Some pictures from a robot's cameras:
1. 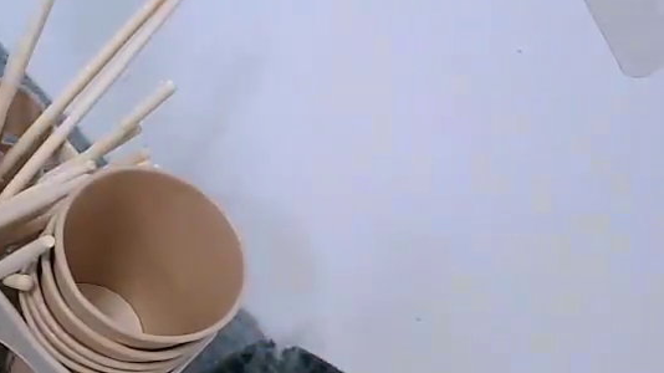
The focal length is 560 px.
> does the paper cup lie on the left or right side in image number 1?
left
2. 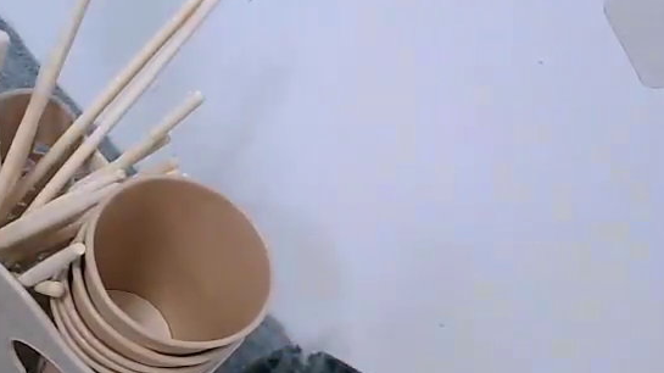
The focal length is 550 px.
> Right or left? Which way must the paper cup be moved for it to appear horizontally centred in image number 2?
right
